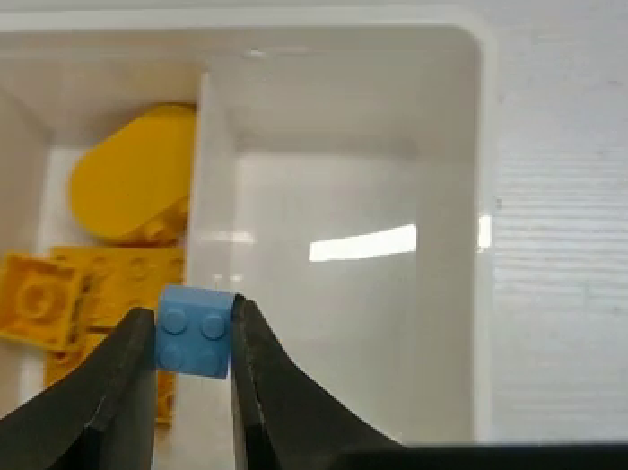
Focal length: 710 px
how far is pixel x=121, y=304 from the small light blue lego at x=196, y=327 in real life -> about 13.2 cm
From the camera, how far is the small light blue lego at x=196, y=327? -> about 14.5 cm
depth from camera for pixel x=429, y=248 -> about 27.2 cm
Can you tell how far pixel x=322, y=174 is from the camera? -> about 29.3 cm
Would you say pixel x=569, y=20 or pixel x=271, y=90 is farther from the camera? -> pixel x=569, y=20
